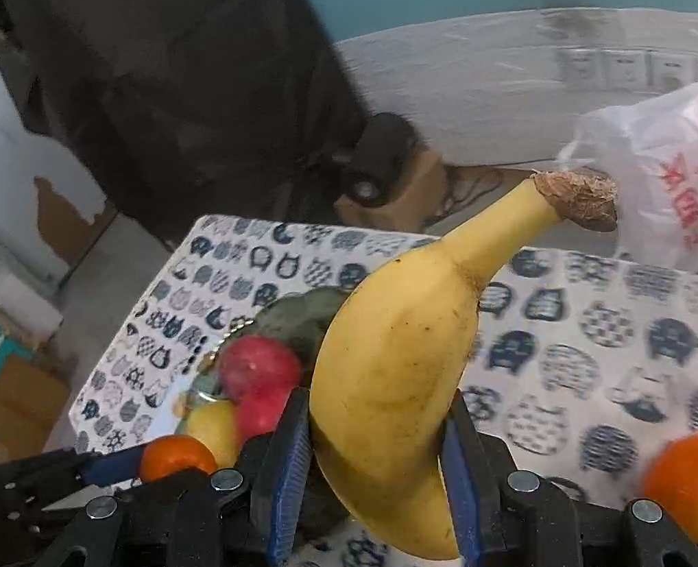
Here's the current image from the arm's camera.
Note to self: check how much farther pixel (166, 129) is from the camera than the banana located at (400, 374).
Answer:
The difference in camera distance, pixel (166, 129) minus the banana located at (400, 374), is 0.577 metres.
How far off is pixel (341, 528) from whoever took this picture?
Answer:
Pixel (341, 528) appears at a camera distance of 0.277 metres.
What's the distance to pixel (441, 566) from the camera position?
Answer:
Along the camera's viewing axis, pixel (441, 566) is 0.216 metres out.
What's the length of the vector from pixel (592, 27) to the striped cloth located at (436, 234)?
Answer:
I can't spot any striped cloth.
